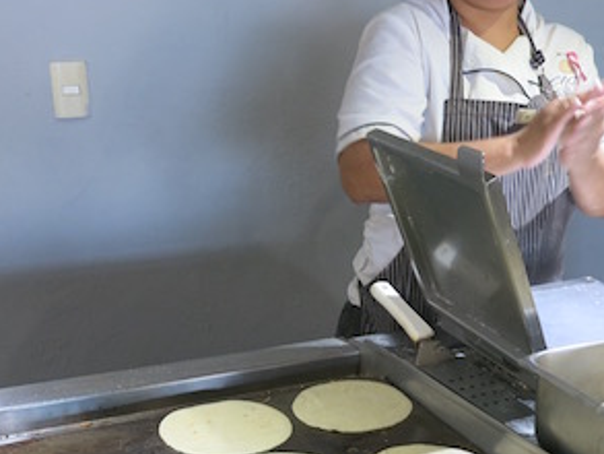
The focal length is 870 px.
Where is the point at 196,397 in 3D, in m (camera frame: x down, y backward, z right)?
(0.29, -1.50, -0.18)

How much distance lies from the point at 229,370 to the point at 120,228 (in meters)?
1.05

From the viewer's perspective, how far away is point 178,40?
2426mm

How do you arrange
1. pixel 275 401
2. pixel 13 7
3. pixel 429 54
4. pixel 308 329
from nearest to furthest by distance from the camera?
pixel 275 401 → pixel 429 54 → pixel 13 7 → pixel 308 329

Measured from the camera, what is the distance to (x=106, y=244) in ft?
8.13

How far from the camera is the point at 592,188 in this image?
6.08ft

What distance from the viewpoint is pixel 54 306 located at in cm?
247

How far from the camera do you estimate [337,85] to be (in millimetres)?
2614

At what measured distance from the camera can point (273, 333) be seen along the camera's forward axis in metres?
2.75

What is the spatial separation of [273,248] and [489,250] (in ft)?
4.64

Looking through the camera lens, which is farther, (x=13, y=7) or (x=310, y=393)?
(x=13, y=7)

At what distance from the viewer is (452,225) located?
1378 millimetres

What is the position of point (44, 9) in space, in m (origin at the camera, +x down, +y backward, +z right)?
(-0.55, -2.29, -0.65)

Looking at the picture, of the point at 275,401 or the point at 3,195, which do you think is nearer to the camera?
the point at 275,401

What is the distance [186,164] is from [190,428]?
1.23 m

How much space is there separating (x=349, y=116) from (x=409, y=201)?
15.8 inches

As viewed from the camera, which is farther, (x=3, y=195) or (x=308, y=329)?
(x=308, y=329)

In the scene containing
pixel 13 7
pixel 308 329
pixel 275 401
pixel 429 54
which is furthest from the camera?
pixel 308 329

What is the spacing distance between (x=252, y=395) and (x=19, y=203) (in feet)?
3.67

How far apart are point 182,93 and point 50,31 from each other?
0.37 meters

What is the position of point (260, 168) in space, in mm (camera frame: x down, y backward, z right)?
(-171, -2585, -118)

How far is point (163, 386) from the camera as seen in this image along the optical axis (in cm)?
148

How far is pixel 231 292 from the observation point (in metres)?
2.65
